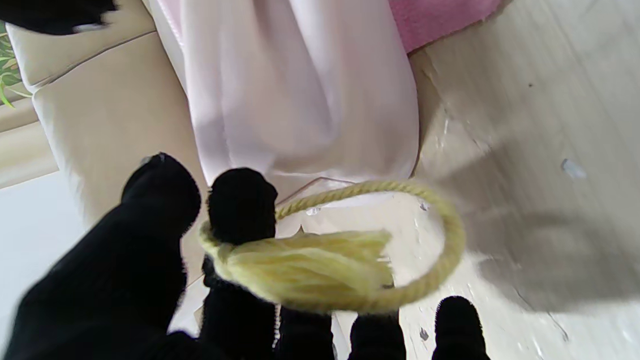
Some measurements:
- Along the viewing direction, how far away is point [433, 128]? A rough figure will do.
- Around 16 centimetres.
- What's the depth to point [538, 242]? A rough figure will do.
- I'd say 12 centimetres.
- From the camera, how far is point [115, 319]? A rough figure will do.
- About 5 centimetres from the camera.
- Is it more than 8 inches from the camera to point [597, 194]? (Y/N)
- N
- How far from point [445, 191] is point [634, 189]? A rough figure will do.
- Estimated: 8 centimetres.
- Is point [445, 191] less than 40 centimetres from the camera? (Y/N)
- Y
